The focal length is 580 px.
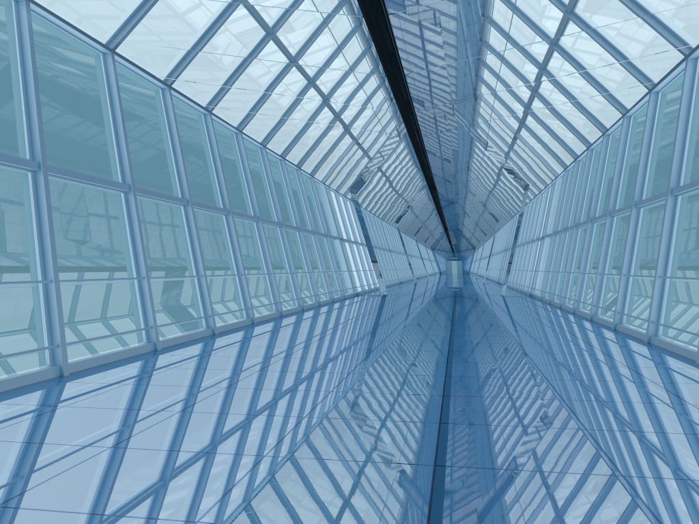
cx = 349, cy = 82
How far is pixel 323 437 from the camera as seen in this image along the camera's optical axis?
12.6 ft

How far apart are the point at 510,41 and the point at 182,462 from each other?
5.73 meters

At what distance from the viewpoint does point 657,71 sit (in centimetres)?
1029

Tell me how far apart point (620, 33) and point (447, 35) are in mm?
2850

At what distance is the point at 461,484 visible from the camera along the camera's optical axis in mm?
3015

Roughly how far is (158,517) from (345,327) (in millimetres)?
8669

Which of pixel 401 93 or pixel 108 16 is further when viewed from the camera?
pixel 401 93

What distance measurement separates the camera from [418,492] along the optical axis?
9.50ft

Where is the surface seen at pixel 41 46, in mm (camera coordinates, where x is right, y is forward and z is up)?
(-24829, 46664, 2903)

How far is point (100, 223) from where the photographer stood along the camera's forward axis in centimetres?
3727

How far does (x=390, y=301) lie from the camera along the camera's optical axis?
18986mm

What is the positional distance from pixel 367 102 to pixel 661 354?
5.31m

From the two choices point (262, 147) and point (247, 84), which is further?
point (262, 147)

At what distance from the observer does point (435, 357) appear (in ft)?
23.7

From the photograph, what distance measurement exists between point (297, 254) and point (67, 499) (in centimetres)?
2885

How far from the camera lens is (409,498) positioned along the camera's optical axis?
2.83m

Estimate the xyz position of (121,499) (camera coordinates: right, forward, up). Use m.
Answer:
(-1.11, 2.82, -2.04)

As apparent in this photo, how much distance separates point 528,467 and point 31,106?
256 inches

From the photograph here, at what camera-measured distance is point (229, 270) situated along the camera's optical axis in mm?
29249

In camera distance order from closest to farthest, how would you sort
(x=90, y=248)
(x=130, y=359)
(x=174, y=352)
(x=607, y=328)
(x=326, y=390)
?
1. (x=326, y=390)
2. (x=130, y=359)
3. (x=174, y=352)
4. (x=607, y=328)
5. (x=90, y=248)

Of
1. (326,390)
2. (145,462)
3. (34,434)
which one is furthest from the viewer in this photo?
(326,390)

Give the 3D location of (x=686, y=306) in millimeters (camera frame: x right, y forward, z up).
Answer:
(13071, 22425, -8697)

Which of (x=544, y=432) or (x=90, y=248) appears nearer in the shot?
(x=544, y=432)
